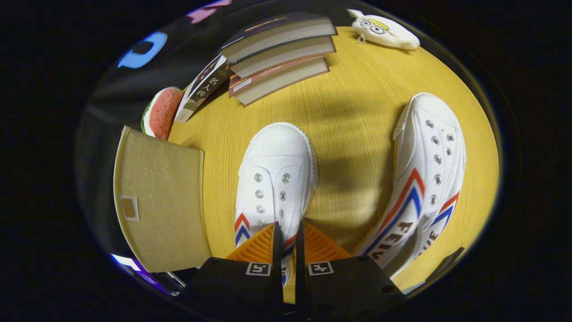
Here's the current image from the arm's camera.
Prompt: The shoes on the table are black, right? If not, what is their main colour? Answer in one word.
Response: White

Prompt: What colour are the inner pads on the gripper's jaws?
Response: The pads are orange.

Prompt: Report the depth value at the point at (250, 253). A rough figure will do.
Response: ~9 centimetres

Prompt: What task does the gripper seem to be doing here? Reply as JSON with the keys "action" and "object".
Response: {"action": "handling or arranging", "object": "pair of shoes"}

